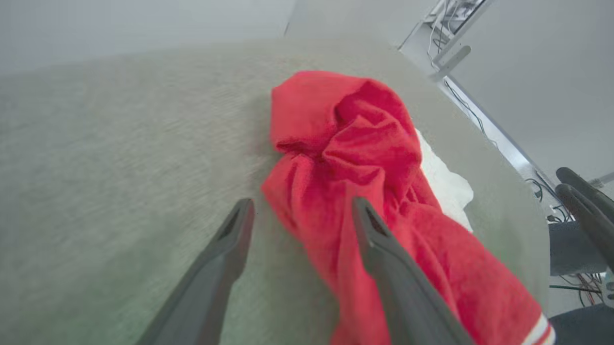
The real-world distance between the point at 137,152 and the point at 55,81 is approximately 9 cm.
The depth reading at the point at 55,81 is 18 cm.
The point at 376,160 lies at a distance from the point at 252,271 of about 11 cm.
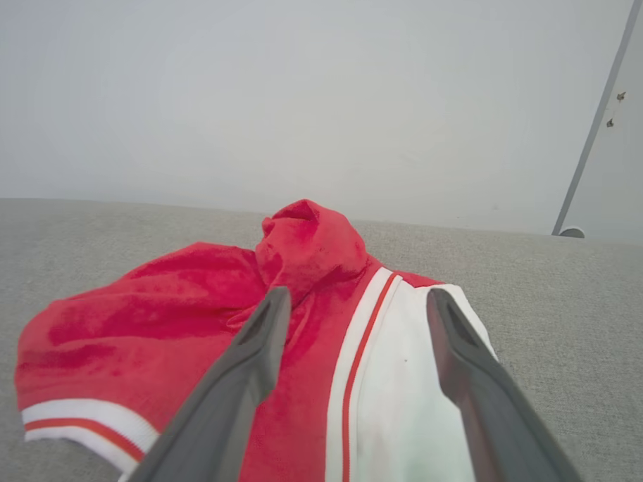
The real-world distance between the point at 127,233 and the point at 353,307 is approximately 29 cm.
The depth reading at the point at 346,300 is 23 cm.
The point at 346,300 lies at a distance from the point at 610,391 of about 17 cm.
